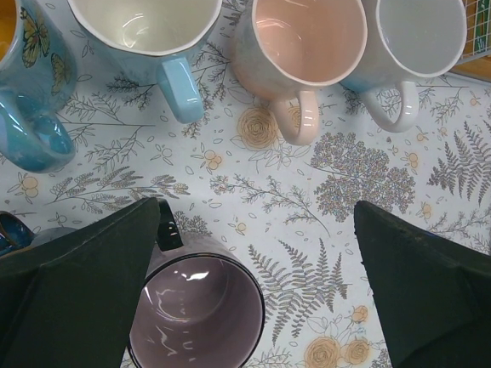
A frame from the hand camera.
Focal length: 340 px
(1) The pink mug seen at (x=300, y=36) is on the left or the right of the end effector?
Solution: That's right.
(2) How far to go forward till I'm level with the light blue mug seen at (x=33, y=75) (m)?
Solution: 0.072 meters from the fingertips.
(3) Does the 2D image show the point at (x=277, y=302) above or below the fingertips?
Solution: In the 2D image, the point at (x=277, y=302) is below the fingertips.
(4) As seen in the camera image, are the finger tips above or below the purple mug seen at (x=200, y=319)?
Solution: In the camera image, the finger tips are above the purple mug seen at (x=200, y=319).
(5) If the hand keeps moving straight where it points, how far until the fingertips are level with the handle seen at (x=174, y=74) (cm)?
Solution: I'd say 7.9 centimeters.
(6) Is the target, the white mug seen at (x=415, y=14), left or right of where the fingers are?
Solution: Right for the white mug seen at (x=415, y=14).
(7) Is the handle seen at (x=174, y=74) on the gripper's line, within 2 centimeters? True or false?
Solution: False.
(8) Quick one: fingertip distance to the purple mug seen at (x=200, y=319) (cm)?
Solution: 18.4 centimeters.
